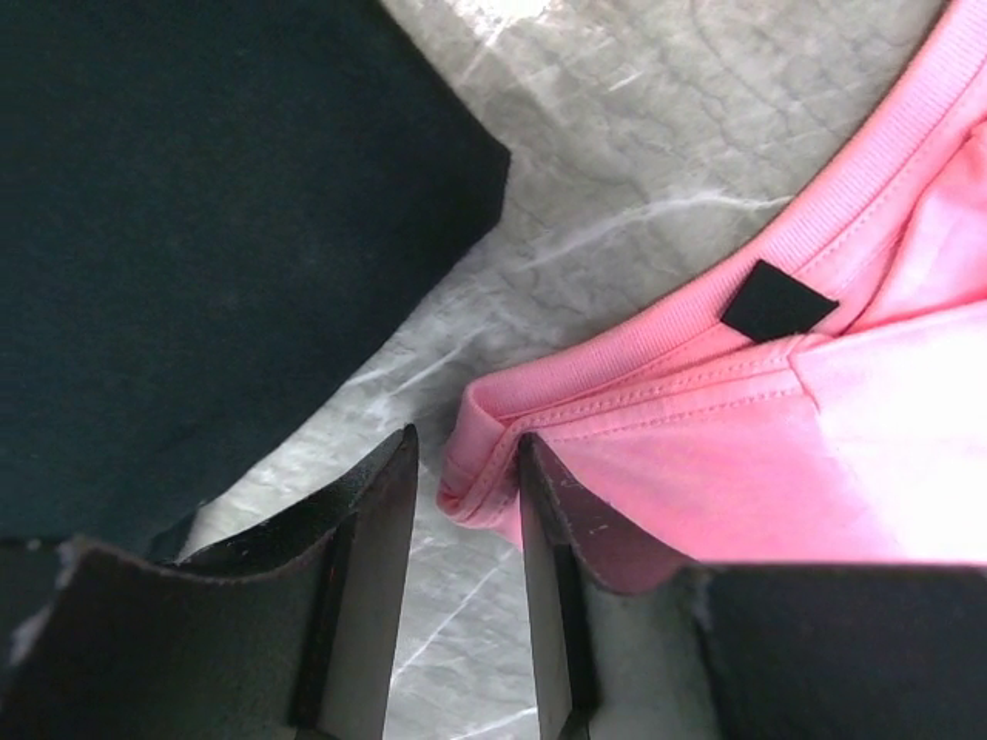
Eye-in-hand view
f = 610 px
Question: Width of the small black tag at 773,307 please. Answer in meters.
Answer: Around 0.018 meters across.

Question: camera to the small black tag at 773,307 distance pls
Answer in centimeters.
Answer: 13.1 centimeters.

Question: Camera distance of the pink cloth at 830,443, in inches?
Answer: I'd estimate 5.5 inches.

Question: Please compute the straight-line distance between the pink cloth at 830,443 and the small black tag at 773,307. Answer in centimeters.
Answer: Estimated: 3.7 centimeters.

